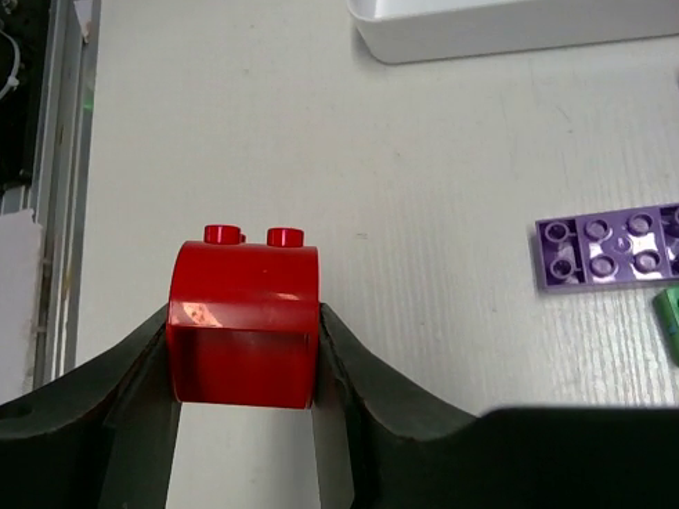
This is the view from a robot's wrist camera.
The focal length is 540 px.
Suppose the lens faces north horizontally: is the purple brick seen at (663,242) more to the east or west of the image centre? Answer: east
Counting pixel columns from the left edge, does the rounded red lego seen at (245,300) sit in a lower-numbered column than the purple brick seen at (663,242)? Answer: yes
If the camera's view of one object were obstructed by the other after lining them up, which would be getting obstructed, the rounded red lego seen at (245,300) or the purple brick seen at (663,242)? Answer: the purple brick
